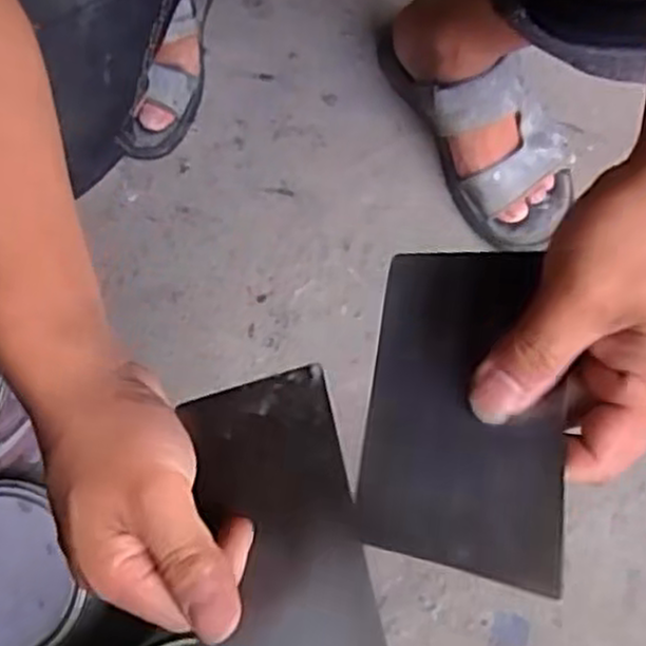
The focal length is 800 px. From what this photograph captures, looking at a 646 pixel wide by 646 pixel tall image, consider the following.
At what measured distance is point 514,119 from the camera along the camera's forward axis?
720 mm

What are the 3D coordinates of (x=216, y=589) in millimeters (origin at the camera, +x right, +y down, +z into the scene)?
(-39, 98, 292)

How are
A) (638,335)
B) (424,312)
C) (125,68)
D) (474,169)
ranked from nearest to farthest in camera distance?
(638,335) < (424,312) < (125,68) < (474,169)

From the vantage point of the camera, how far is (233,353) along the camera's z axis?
2.335 feet

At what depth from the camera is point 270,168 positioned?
2.488 feet

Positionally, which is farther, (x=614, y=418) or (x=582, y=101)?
(x=582, y=101)

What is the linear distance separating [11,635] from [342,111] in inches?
21.14

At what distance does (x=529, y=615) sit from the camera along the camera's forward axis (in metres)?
0.667

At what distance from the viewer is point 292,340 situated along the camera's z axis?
71.8cm

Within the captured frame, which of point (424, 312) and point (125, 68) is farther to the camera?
point (125, 68)

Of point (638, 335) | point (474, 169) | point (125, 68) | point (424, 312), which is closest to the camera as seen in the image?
point (638, 335)

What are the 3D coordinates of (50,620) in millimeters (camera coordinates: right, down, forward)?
(-197, 214, 566)

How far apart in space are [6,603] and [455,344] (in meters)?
0.419

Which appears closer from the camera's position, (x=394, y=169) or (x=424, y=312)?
(x=424, y=312)

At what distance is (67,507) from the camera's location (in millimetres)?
294

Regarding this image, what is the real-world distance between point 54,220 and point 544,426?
8.57 inches

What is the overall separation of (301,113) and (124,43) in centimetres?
33.3

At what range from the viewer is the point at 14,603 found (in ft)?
1.860

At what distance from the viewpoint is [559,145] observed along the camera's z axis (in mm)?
731

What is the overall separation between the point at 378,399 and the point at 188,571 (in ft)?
0.322

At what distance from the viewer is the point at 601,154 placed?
2.643ft

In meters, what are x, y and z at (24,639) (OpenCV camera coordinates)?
(-0.213, 0.225, 0.560)

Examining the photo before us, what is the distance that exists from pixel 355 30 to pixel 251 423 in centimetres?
56.6
